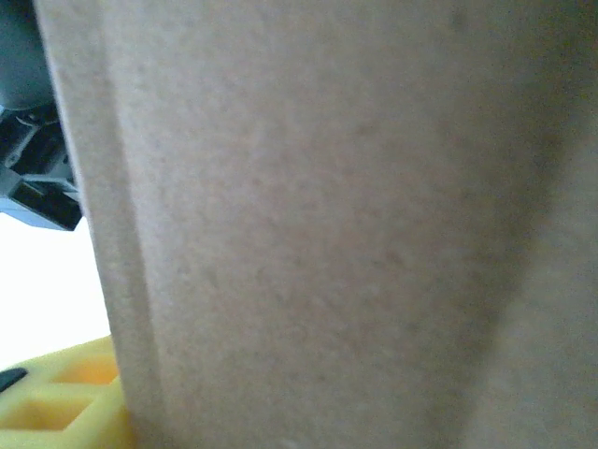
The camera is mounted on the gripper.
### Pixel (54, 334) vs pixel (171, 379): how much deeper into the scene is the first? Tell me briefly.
Around 401 mm, I think.

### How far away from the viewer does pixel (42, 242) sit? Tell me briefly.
The depth is 383 mm.

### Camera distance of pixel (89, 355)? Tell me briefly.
Depth: 71 mm.

